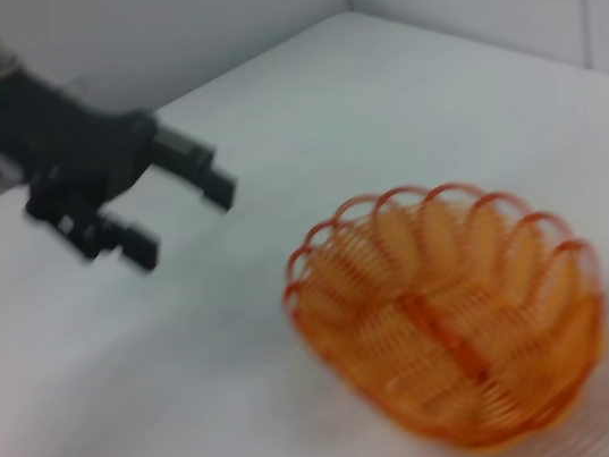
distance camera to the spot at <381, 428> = 13.5 inches.
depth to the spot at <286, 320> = 16.9 inches.
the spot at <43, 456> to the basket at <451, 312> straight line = 10.0 inches.
